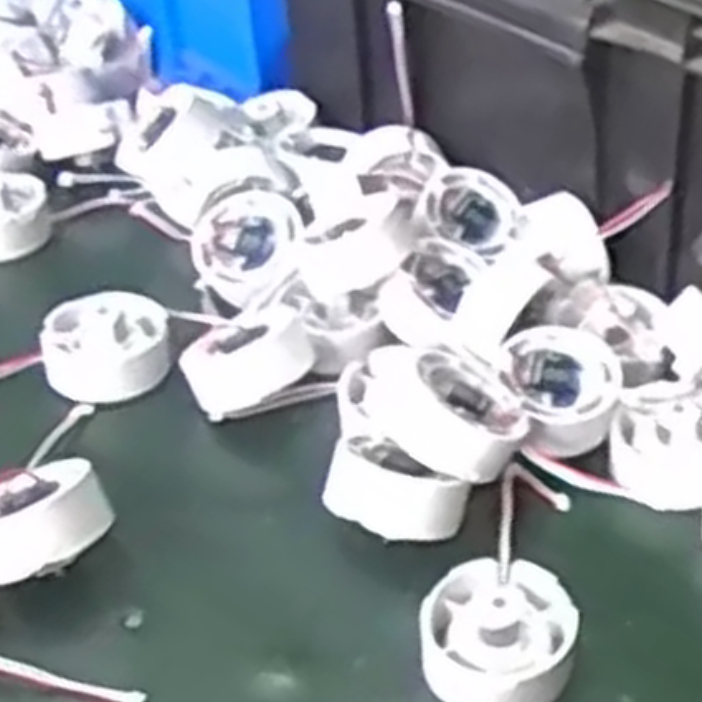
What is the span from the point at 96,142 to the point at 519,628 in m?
0.420

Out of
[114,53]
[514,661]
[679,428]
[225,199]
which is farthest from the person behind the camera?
[114,53]

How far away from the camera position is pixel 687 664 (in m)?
0.470

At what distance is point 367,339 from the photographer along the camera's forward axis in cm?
60.4

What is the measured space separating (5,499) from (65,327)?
0.114 meters

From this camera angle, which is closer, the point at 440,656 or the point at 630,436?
the point at 440,656

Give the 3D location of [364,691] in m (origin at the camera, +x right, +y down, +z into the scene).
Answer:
(0.005, 0.121, 0.467)

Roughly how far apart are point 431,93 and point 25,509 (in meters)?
0.298

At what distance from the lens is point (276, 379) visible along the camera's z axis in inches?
22.99

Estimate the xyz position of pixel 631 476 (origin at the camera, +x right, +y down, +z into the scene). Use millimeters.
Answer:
(117, 53, 537)

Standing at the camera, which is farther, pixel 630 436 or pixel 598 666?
pixel 630 436

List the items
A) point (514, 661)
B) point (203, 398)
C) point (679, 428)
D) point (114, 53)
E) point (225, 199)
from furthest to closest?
point (114, 53)
point (225, 199)
point (203, 398)
point (679, 428)
point (514, 661)

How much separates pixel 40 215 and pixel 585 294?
0.298 metres

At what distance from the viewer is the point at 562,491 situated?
53.6 cm

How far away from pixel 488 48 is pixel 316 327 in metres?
0.170

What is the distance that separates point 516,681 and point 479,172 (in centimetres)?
29.4

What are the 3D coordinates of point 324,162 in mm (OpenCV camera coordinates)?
(-13, -98, 686)

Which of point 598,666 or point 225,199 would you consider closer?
point 598,666

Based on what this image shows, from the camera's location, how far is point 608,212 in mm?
598

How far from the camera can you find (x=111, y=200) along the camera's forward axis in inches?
29.33

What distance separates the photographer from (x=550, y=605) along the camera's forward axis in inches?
18.57

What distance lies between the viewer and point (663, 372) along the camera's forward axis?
22.21 inches

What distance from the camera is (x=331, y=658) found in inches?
18.94
